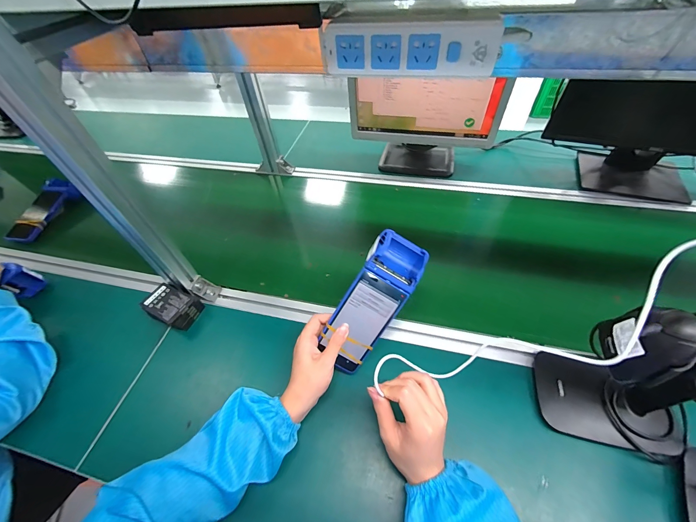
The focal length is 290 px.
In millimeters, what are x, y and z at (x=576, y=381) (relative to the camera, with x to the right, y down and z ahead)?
(336, 178, 431)

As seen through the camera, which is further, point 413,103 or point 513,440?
point 413,103

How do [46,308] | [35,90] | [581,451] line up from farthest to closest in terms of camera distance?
[46,308] > [581,451] > [35,90]

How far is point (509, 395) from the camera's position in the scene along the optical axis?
0.450 meters

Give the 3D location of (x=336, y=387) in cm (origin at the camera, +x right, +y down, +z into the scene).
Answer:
(-1.8, 20.0, 46.3)

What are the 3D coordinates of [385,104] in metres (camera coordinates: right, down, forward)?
(0.094, -0.397, 0.744)

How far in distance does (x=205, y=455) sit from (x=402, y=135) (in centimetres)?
80.4

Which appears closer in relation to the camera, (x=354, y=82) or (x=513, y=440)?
(x=513, y=440)

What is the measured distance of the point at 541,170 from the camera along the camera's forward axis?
2.699 ft

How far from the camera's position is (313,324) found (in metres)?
0.456

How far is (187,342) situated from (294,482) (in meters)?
0.313

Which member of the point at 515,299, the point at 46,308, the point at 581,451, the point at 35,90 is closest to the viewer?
the point at 35,90

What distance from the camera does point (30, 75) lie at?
1.041 ft

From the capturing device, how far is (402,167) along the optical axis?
0.857 metres

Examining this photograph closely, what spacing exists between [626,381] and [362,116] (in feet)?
2.450

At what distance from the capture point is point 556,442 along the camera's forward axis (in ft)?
1.344

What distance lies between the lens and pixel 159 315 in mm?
530

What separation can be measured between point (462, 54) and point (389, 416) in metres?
0.425

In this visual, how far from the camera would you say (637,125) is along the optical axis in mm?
705

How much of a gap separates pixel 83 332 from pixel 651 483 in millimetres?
973

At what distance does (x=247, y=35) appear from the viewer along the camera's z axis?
1.375 meters

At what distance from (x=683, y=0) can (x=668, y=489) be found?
55.0 cm
